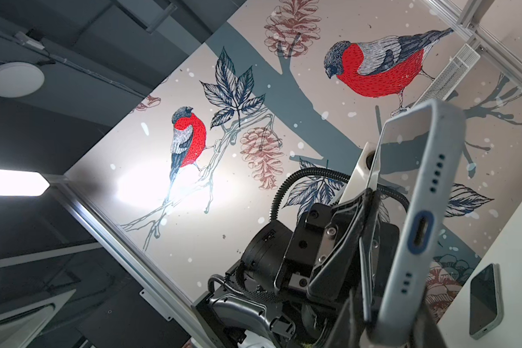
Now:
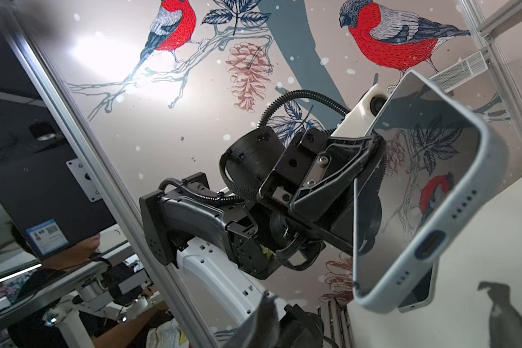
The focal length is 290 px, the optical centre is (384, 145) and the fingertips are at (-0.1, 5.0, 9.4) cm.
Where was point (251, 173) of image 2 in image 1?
[267, 276]
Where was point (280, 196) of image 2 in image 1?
[297, 283]
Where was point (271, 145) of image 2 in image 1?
[279, 237]
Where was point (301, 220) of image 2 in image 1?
[323, 302]
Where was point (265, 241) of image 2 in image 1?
[304, 339]
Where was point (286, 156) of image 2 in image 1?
[295, 240]
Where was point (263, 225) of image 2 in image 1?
[297, 322]
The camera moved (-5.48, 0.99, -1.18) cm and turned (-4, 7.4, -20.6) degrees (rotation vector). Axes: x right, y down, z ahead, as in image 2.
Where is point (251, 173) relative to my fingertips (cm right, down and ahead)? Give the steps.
In image 1: (267, 276)
Lens distortion: small
Corrected for the turn = (267, 276) rotated by (4, -7.4, 20.6) degrees = (187, 203)
Parallax in x = 187 - 251 = -64 px
Pixels from centre = 187 - 384 = -197 px
Depth = (focal length · move right - pixels from centre · move ahead) / parallax = (290 · (-5.48) - (-197) · (-1.18)) / (-64) = (-1589.2 - 232.46) / (-64) = -1821.66 / (-64) = 28.5 cm
Right of the camera = (x - centre x) · depth / focal length = (251 - 384) · 28.5 / 290 = -13.1 cm
Down from the camera = (y - centre y) · depth / focal length = (173 - 145) · 28.5 / 290 = 2.8 cm
Offset = (right, down, depth) - fingertips = (-13.1, 2.8, 28.5) - (-0.1, 5.0, 9.4) = (-13.0, -2.2, 19.1) cm
Would closing now pinch that exact spot? no
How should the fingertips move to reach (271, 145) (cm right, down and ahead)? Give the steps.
In image 1: (279, 237)
Lens distortion: small
Corrected for the turn = (279, 237) rotated by (4, -7.4, 20.6) degrees = (213, 169)
Parallax in x = 213 - 271 = -58 px
Pixels from centre = 213 - 384 = -171 px
Depth = (focal length · move right - pixels from centre · move ahead) / parallax = (290 · (-5.48) - (-171) · (-1.18)) / (-58) = (-1589.2 - 201.78) / (-58) = -1790.98 / (-58) = 30.9 cm
Right of the camera = (x - centre x) · depth / focal length = (271 - 384) · 30.9 / 290 = -12.0 cm
Down from the camera = (y - centre y) · depth / focal length = (145 - 145) · 30.9 / 290 = 0.0 cm
Offset = (right, down, depth) - fingertips = (-12.0, 0.0, 30.9) - (-0.1, 5.0, 9.4) = (-11.9, -5.0, 21.5) cm
Would closing now pinch that exact spot? no
